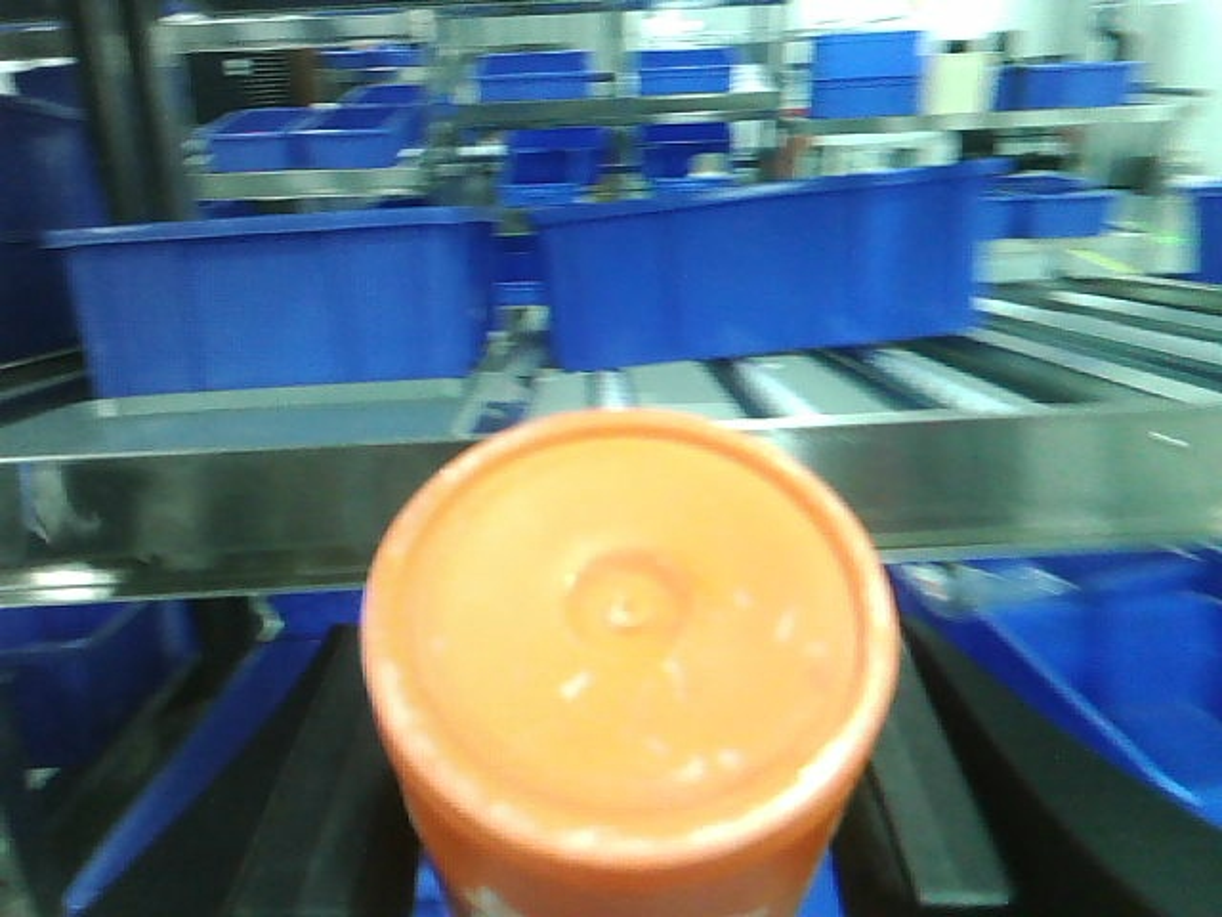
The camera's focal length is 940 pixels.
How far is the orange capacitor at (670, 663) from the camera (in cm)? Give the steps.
Actual span ≈ 4.7 cm
Endpoints: (363, 663), (898, 663)
Apparent span = 898 - 363 = 535 px
Depth = focal length × actual span / apparent span = 940 × 4.7 / 535 = 8.3 cm
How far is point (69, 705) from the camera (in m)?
1.23
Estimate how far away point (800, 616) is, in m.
0.09
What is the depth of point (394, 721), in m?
0.08
